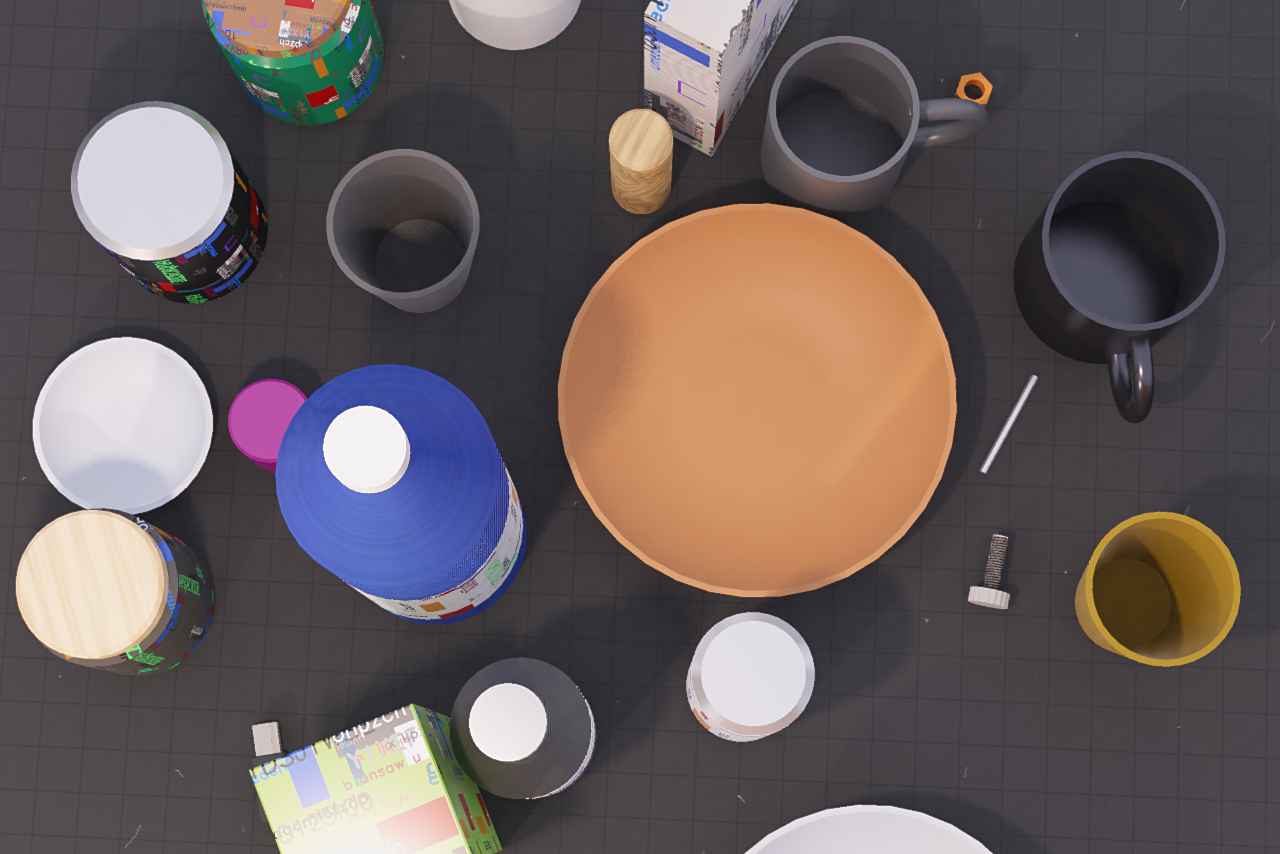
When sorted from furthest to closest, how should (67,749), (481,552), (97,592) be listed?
1. (67,749)
2. (97,592)
3. (481,552)

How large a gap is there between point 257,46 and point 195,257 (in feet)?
0.329

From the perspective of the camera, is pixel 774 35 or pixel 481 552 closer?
pixel 481 552

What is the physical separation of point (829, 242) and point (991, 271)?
0.288ft

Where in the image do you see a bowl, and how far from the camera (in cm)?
[122,425], 120.8 cm

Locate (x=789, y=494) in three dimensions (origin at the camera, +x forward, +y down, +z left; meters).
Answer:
(1.202, 0.033, -0.073)

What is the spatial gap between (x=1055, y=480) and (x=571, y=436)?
0.239 metres

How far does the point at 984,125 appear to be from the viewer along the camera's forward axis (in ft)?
3.888

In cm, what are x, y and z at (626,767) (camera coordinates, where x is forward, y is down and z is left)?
(118.7, 16.4, 0.6)

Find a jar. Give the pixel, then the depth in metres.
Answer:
(114, 593), 1.081 metres

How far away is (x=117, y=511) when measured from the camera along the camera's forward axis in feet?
3.627

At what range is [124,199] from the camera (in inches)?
43.91

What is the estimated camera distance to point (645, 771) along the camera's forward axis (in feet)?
3.894

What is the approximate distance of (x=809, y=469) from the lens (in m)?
1.204

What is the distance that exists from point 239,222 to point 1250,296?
49.4cm

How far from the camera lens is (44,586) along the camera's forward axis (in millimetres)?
1082

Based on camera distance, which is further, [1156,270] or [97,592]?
[1156,270]

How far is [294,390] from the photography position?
3.833ft

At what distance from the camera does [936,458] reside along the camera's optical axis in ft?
3.842
